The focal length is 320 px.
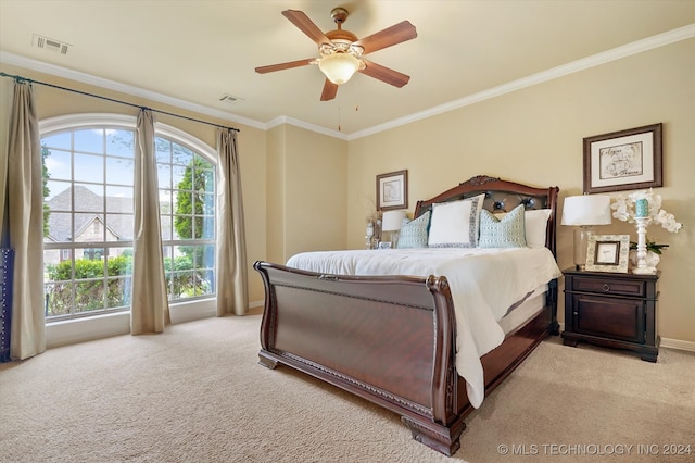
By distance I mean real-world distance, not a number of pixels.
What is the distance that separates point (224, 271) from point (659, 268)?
464 centimetres

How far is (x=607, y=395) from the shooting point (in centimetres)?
201

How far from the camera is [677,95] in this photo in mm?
2752

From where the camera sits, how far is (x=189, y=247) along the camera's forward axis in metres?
4.24

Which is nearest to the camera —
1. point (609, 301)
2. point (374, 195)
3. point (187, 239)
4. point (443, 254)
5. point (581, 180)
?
point (443, 254)

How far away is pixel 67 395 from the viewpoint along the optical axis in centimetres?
214

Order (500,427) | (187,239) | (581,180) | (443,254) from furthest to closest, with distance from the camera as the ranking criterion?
(187,239), (581,180), (443,254), (500,427)

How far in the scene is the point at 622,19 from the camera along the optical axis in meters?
2.53

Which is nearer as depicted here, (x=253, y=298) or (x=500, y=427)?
(x=500, y=427)

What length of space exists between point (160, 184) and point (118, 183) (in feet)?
1.38

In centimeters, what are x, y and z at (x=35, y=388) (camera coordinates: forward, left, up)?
(223, 216, -109)

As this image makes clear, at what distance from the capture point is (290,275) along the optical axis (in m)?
2.33

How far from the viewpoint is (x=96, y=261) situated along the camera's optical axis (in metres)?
3.54

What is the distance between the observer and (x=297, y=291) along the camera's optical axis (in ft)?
7.70

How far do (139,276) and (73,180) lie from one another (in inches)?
47.7

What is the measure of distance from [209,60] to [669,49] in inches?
162

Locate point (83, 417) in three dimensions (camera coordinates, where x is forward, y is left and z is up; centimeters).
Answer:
(186, 152, -107)

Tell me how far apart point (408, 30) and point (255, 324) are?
10.9 feet

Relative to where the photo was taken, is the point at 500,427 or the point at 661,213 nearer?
the point at 500,427

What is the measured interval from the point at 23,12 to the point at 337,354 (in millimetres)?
3397

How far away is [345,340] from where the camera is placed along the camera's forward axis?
2010 millimetres

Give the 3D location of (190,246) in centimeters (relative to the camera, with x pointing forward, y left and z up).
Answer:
(425, 207, -19)

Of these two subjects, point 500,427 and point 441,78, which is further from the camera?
point 441,78
